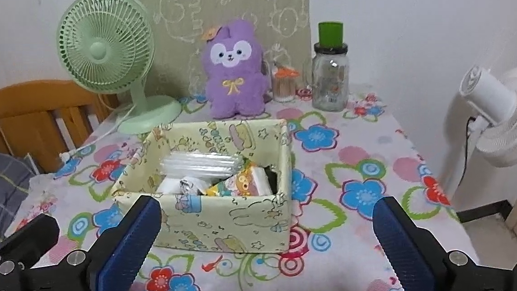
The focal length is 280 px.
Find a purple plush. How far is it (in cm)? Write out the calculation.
Pixel: (237, 87)
Opposite edges: (205, 71), (261, 66)
Span in pixels = √((261 - 205)² + (71 - 66)²) = 56 px
Physical span ≈ 12.3 cm
Distance = focal length · physical span / span in pixels = 280 · 12.3 / 56 = 61.5 cm
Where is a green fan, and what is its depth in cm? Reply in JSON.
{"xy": [106, 50], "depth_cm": 43.7}
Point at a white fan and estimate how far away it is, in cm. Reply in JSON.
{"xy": [503, 103], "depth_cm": 50.4}
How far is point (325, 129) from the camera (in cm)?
52.5
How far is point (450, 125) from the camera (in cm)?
75.3
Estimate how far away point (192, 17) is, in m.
0.63
